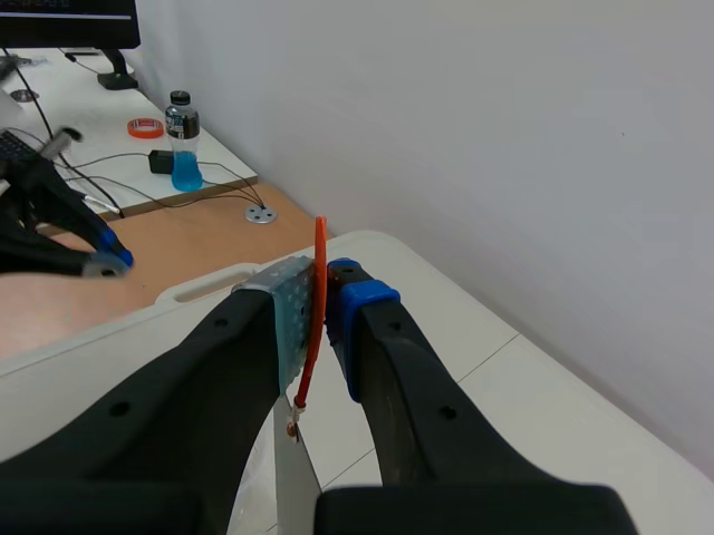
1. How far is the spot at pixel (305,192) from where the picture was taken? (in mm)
1030
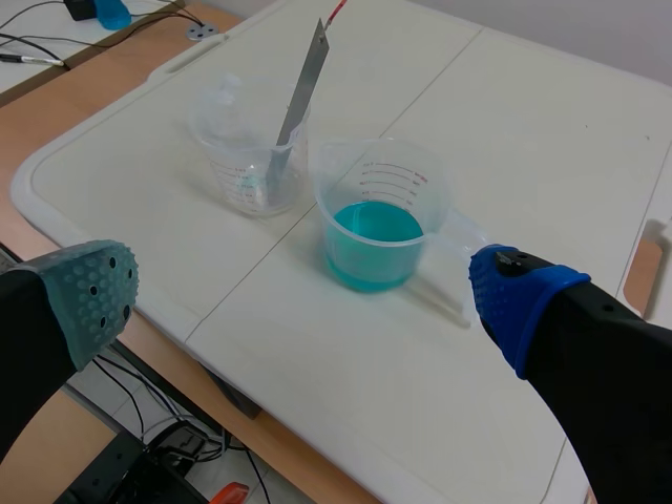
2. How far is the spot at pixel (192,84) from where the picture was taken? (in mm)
475
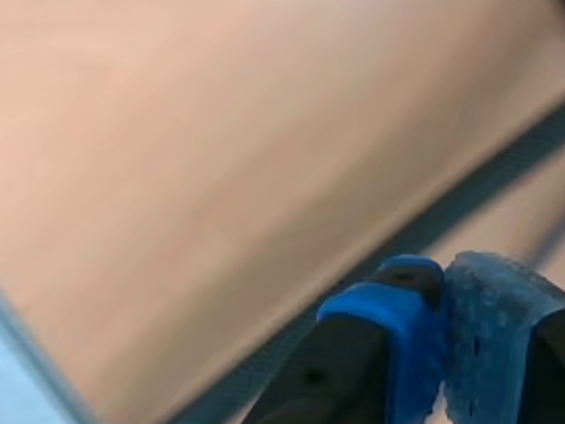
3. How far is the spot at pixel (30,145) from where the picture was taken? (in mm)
311
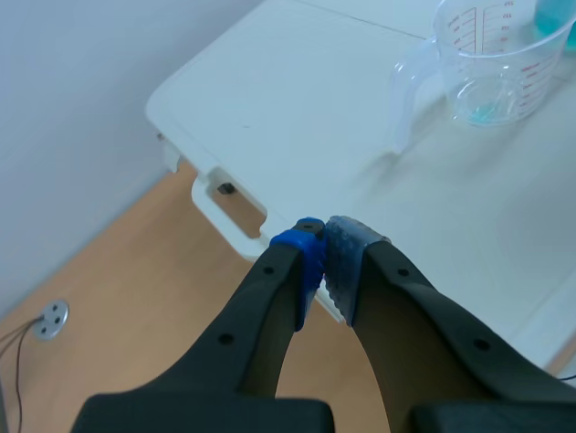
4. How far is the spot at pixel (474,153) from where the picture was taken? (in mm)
288
